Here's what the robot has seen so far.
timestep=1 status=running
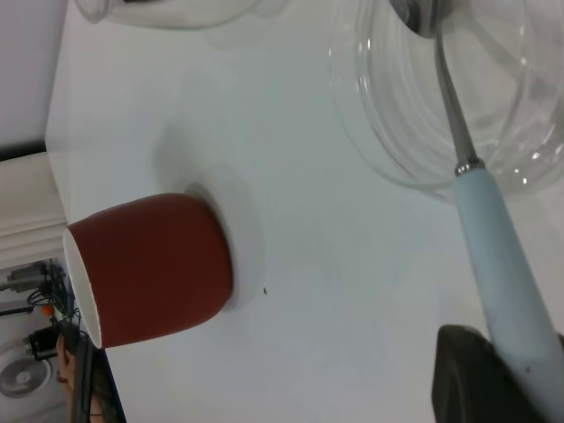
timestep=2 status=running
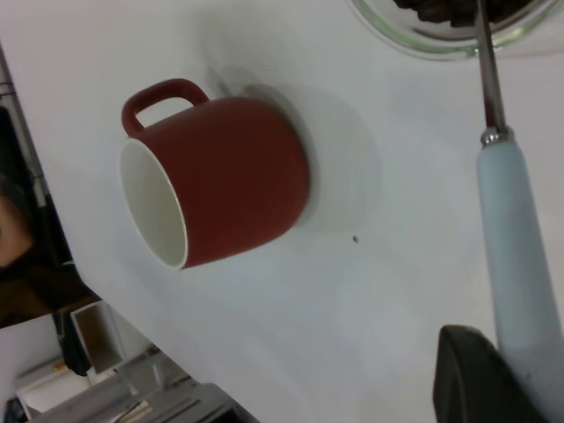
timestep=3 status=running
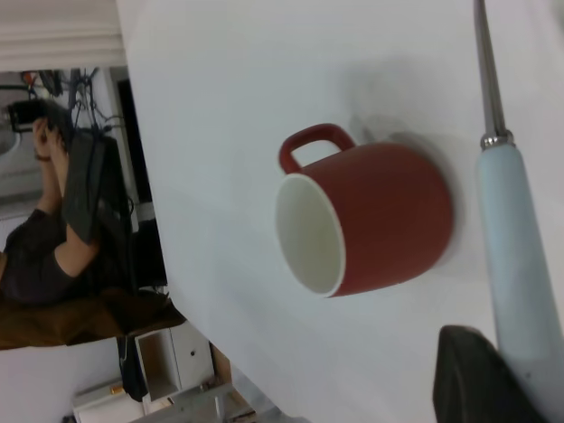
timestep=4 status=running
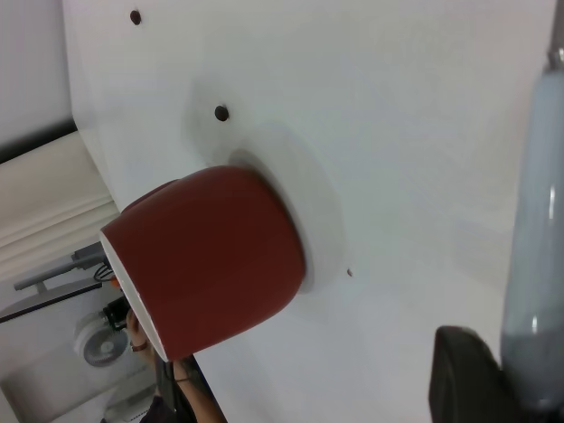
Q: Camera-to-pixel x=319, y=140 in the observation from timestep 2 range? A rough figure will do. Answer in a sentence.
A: It's about 31 cm away.
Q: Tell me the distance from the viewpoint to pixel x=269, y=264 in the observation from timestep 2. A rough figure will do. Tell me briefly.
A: Looks like 41 cm.
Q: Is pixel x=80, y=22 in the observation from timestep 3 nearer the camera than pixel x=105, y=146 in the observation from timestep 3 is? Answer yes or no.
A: Yes
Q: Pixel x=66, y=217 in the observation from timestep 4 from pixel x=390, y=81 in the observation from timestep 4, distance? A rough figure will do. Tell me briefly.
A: Approximately 82 cm.
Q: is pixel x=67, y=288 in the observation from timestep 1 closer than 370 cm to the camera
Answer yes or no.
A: Yes
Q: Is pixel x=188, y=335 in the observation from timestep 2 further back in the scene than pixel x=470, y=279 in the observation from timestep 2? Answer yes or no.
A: Yes
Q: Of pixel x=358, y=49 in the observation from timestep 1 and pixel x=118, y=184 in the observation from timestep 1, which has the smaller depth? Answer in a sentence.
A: It's pixel x=358, y=49 in the observation from timestep 1.
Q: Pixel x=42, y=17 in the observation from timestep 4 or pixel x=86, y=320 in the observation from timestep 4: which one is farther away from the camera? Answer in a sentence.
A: Pixel x=86, y=320 in the observation from timestep 4 is further away.
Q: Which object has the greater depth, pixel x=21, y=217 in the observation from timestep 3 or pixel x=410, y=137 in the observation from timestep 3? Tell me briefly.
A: Farther: pixel x=21, y=217 in the observation from timestep 3
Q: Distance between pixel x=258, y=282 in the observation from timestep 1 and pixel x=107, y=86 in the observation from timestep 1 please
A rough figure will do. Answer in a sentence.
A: It comes to 28 cm.
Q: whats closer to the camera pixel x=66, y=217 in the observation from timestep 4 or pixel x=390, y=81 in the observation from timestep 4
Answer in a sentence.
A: Pixel x=390, y=81 in the observation from timestep 4 is nearer the lens.
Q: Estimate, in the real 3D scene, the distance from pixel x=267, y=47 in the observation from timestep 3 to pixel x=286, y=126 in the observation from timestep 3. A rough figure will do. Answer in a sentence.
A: The distance is about 7 cm.
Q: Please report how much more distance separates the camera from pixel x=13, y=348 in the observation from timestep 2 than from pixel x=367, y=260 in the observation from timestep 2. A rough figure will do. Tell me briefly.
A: Looks like 306 cm.
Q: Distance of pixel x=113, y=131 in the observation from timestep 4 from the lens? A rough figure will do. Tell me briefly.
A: 62 cm, roughly.
